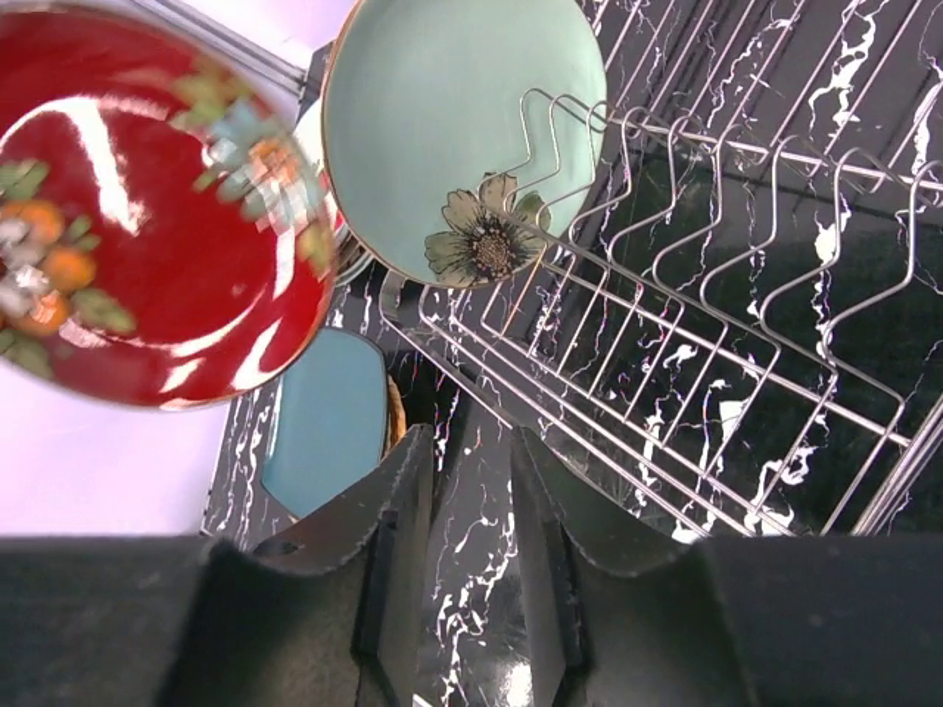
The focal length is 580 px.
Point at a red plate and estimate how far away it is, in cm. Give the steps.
Position in the image: (168, 243)
Edge pixels: (167, 36), (167, 407)
Span in the image = 407 - 36 = 371 px
True span ≈ 14.9 cm
Distance = focal length × true span / span in the image = 580 × 14.9 / 371 = 23.3 cm
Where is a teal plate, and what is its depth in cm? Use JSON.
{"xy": [329, 441], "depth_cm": 52.6}
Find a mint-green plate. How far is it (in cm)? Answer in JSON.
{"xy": [430, 77], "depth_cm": 33.4}
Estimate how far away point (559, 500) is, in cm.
9.2
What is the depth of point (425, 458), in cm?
12.2
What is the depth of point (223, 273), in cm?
24.0
